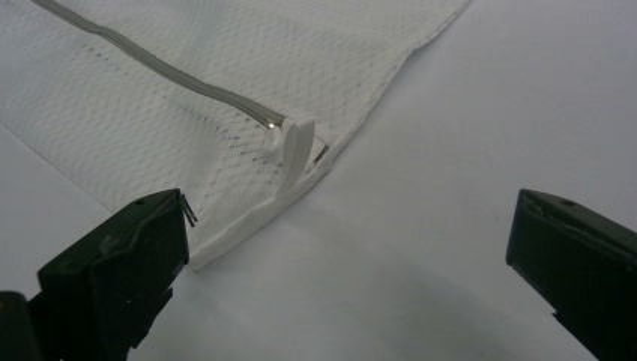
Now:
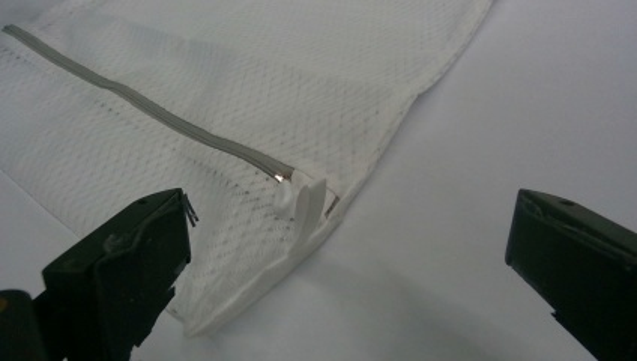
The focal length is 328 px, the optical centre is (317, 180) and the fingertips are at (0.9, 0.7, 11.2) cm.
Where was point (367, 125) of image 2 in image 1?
[360, 78]
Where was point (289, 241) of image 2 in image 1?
[276, 184]
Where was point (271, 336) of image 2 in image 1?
[256, 273]
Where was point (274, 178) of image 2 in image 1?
[264, 125]
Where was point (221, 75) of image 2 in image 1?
[214, 24]
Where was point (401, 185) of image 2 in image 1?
[391, 138]
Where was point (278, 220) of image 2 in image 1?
[267, 164]
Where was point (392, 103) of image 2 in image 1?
[386, 57]
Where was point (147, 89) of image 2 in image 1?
[138, 36]
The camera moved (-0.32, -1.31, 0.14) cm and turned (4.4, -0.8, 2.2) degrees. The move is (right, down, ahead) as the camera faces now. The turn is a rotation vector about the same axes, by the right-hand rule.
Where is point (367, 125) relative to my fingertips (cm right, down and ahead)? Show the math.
Match in image 1: (360, 78)
Lens distortion: small
With the camera's turn undone = (360, 78) rotated by (-4.4, 0.8, -2.2) degrees = (360, 103)
Shift in y = 103 - 125 = -22 px
Pixels from centre = 103 - 180 = -77 px
Depth = (focal length · move down - pixels from centre · move ahead) / shift = (328 · (-1.31) - (-77) · 0.14) / (-22) = (-429.68 - (-10.78)) / (-22) = -418.9 / (-22) = 19.0 cm
Right of the camera = (x - centre x) · depth / focal length = (367 - 317) · 19.0 / 328 = 2.9 cm
Down from the camera = (y - centre y) · depth / focal length = (125 - 180) · 19.0 / 328 = -3.2 cm
Offset = (right, down, depth) - fingertips = (2.9, -3.2, 19.0) - (0.9, 0.7, 11.2) = (2.0, -3.9, 7.8) cm
Between the fingers? no
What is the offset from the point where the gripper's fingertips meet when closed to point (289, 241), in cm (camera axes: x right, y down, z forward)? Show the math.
Match in image 1: (276, 184)
Lens distortion: small
With the camera's turn undone = (276, 184) rotated by (-4.4, 0.8, -2.2) degrees = (281, 211)
Shift in y = 211 - 241 = -30 px
Pixels from centre = 211 - 180 = 31 px
Depth = (focal length · move down - pixels from centre · move ahead) / shift = (328 · (-1.31) - 31 · 0.14) / (-30) = (-429.68 - 4.34) / (-30) = -434.02 / (-30) = 14.5 cm
Right of the camera = (x - centre x) · depth / focal length = (289 - 317) · 14.5 / 328 = -1.2 cm
Down from the camera = (y - centre y) · depth / focal length = (241 - 180) · 14.5 / 328 = 2.7 cm
Offset = (right, down, depth) - fingertips = (-1.2, 2.7, 14.5) - (0.9, 0.7, 11.2) = (-2.1, 2.0, 3.3) cm
Between the fingers? no
